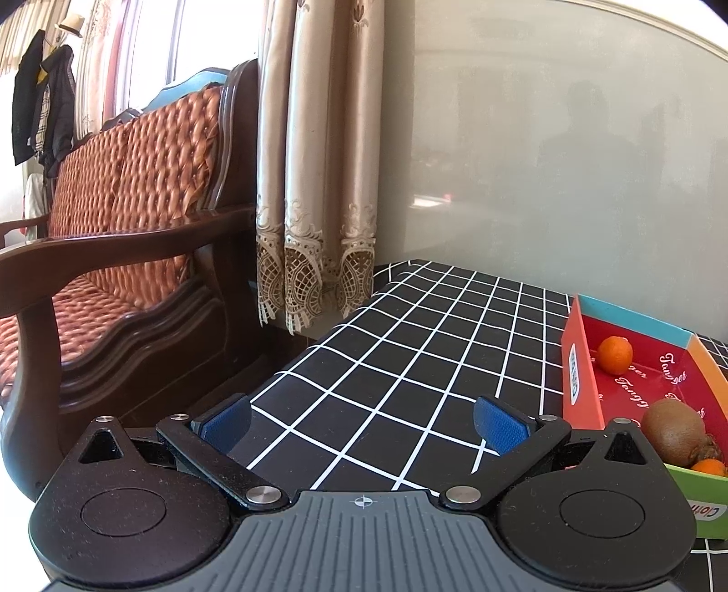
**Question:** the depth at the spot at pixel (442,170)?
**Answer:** It's roughly 54.9 centimetres from the lens.

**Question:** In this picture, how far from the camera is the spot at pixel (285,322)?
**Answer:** It's about 60.0 centimetres away.

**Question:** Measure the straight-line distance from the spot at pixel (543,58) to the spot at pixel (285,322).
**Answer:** Straight line: 66.0 centimetres.

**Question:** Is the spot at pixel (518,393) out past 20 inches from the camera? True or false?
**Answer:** false

